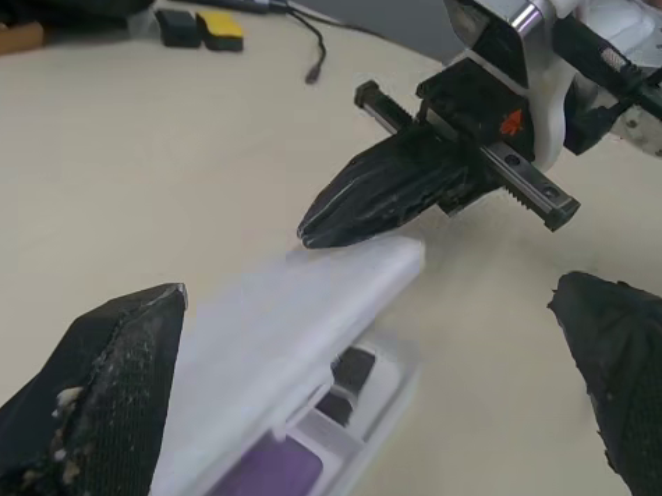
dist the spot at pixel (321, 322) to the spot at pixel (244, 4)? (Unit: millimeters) About 552 mm apart.
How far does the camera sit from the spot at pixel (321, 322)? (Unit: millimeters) Roughly 194 mm from the viewpoint.
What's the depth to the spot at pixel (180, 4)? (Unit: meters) Close to 0.62 m.
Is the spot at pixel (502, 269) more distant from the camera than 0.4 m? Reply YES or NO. NO
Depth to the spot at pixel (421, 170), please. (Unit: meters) The spot at pixel (421, 170) sits about 0.22 m away.
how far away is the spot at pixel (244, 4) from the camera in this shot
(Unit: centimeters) Looks like 64 cm.
